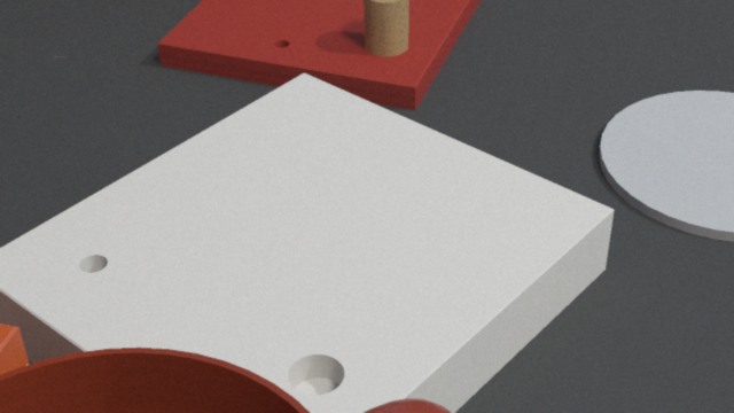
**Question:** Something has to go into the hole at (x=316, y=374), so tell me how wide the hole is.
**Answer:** 1.5 centimetres

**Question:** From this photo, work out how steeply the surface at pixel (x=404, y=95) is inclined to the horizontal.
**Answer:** 90 degrees

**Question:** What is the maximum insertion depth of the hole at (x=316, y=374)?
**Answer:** 0.9 centimetres

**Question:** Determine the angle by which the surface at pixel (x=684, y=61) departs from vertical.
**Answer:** 90 degrees

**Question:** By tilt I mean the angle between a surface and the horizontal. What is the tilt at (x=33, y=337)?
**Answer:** 90 degrees

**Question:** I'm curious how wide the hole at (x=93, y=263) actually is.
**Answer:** 0.8 centimetres

